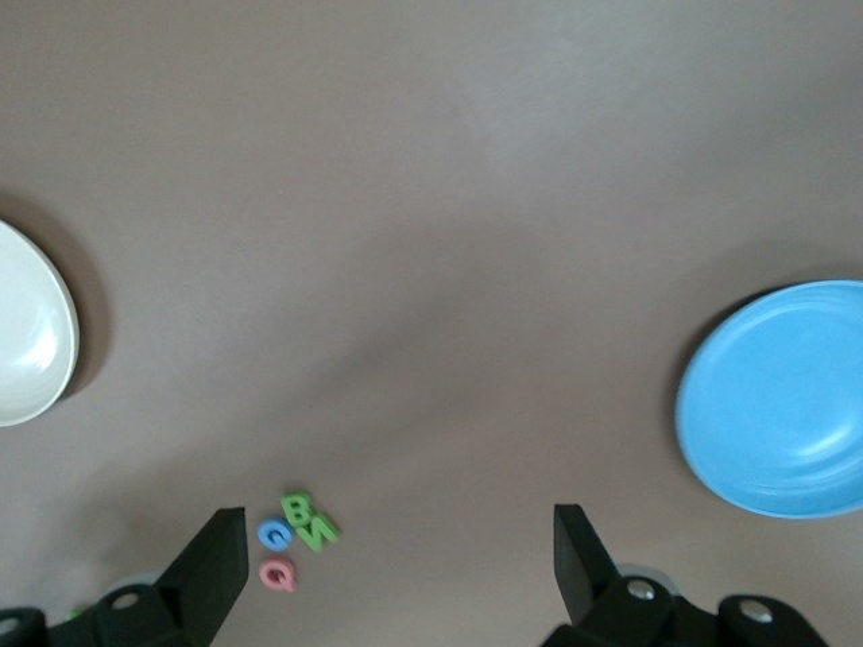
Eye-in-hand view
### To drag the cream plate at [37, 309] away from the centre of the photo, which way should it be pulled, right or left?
left

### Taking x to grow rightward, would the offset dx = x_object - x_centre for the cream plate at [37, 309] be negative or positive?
negative

